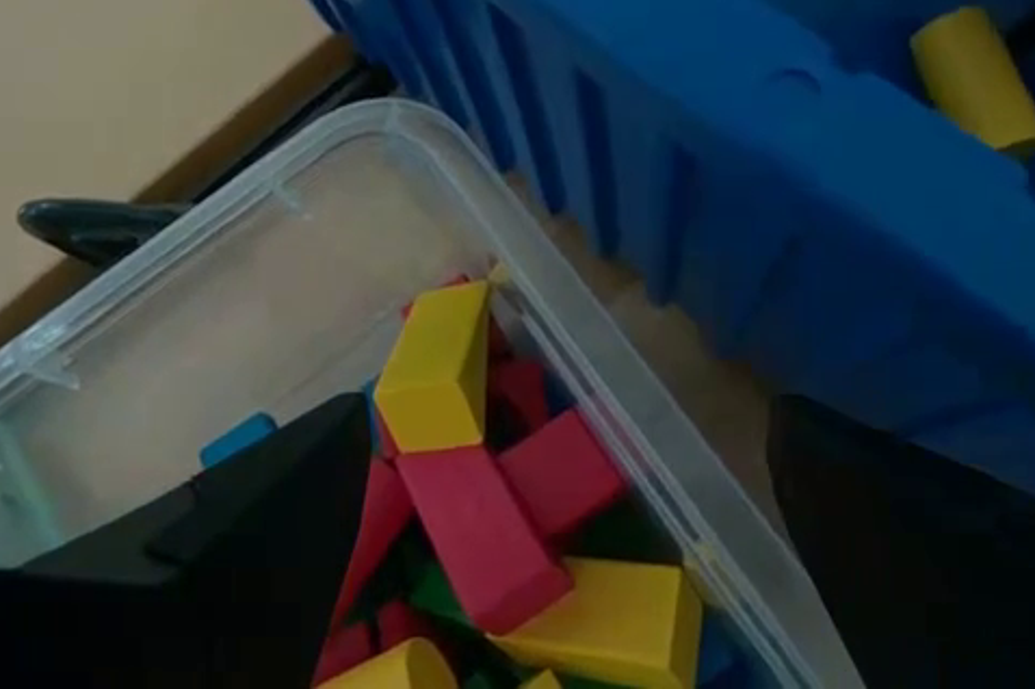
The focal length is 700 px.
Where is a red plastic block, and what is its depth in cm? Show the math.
Position in the image: (505, 573)
Edge pixels: (426, 452), (532, 616)
Apparent size = √((532 - 426)² + (616 - 452)²) = 195 px
Physical size ≈ 5.9 cm
Distance = focal length × physical size / apparent size = 700 × 5.9 / 195 = 21.2 cm
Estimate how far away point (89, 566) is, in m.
0.058
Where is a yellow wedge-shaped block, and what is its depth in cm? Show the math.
Position in the image: (429, 393)
Edge pixels: (387, 365), (486, 368)
Apparent size = √((486 - 387)² + (368 - 365)²) = 99 px
Physical size ≈ 3.2 cm
Distance = focal length × physical size / apparent size = 700 × 3.2 / 99 = 22.6 cm
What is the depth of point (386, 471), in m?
0.232
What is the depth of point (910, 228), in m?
0.105
